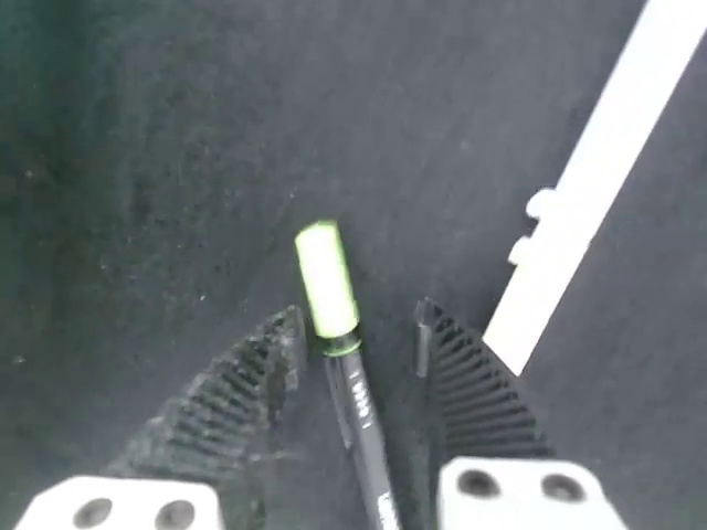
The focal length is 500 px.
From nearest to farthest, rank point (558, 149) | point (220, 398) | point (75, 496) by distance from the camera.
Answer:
point (75, 496)
point (220, 398)
point (558, 149)

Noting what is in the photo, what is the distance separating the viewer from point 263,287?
0.134m

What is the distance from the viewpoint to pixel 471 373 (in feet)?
0.338

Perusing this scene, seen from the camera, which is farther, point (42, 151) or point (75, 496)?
point (42, 151)

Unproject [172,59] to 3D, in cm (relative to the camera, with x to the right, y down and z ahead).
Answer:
(-4.0, -4.6, 11.5)

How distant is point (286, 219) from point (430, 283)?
42mm

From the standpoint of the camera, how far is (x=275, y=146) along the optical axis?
4.81 inches

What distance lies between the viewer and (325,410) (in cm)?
14.4

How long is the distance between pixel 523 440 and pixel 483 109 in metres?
0.076

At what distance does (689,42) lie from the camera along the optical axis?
0.117 m

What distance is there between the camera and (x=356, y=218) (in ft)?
0.422

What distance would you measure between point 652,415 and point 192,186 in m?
0.148

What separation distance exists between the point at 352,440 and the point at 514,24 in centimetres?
11.1

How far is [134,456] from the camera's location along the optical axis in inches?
3.33

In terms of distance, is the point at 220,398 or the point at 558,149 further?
the point at 558,149

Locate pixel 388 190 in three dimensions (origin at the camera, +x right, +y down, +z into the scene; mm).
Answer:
(10, -18, 126)

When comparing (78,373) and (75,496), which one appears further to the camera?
(78,373)

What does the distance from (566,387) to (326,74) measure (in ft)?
0.361

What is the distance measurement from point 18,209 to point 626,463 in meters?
0.187

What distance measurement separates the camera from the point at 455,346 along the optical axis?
0.110 metres

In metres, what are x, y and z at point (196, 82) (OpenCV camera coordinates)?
(-0.035, -0.042, 0.117)

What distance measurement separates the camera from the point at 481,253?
5.21 inches

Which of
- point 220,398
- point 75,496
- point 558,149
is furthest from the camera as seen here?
point 558,149
